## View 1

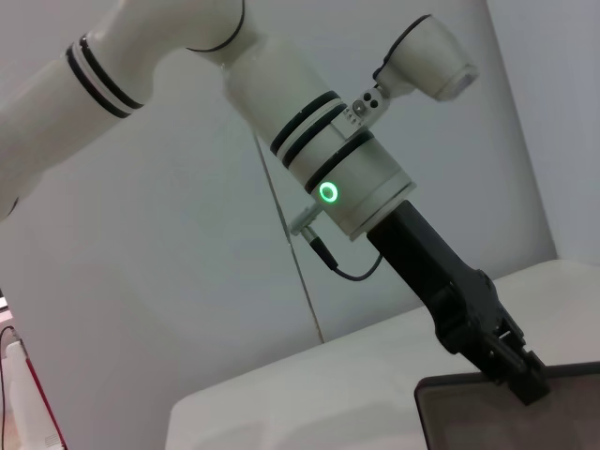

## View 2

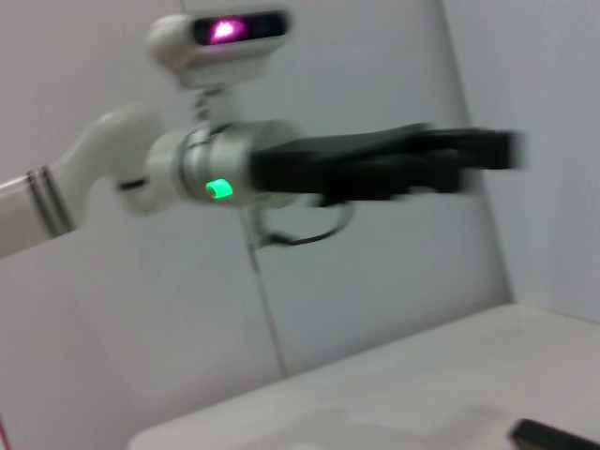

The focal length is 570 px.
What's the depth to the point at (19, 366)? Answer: Around 782 mm
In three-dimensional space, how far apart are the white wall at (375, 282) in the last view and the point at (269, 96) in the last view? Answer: Around 318 mm
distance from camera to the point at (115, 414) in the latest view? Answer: Around 809 mm
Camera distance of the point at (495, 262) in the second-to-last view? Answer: Around 860 mm
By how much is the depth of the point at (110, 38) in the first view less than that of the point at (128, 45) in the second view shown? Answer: 386 mm
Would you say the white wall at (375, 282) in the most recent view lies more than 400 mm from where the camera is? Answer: Yes
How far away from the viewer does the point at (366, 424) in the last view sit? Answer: Around 604 mm
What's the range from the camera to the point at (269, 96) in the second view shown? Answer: Around 804 mm
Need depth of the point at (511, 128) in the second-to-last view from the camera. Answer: Around 836 mm
